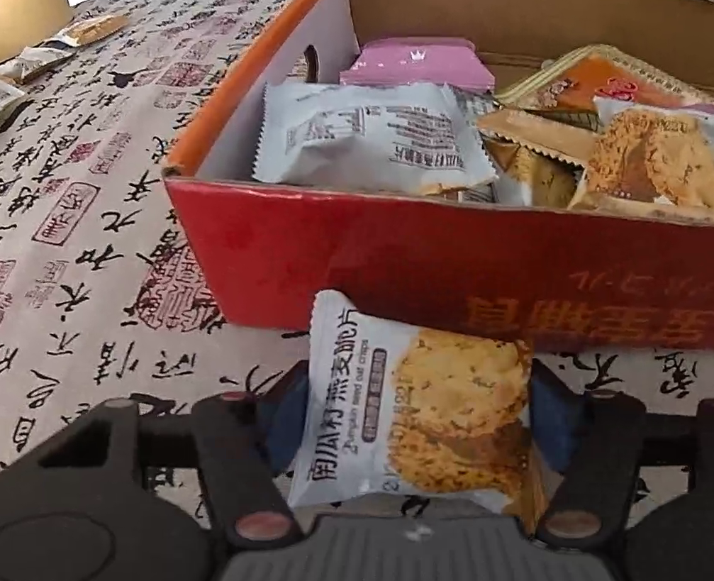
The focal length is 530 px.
**What's the camera's distance to the red cardboard box located at column 573, row 278?**
approx. 14 centimeters

**What depth would a depth sensor at the camera report for the spot at pixel column 561, row 374?**
approx. 17 centimeters

**In three-dimensional space, how far apart are the white oat crisp packet located at column 424, row 406 and the red cardboard box located at column 573, row 278?**
approx. 5 centimeters

**How far away does the white oat crisp packet located at column 424, row 406 sit from the point where this was shot?**
approx. 13 centimeters

**Identify the one closer to the camera: the spot at pixel column 259, row 386 or the spot at pixel column 354, row 391.**
the spot at pixel column 354, row 391

**What's the depth to the spot at pixel column 275, row 365?**
approx. 18 centimeters

**What's the range from the camera to the spot at pixel column 676, row 371?**
approx. 16 centimeters

**i need the depth for the spot at pixel column 438, row 190**
approx. 16 centimeters

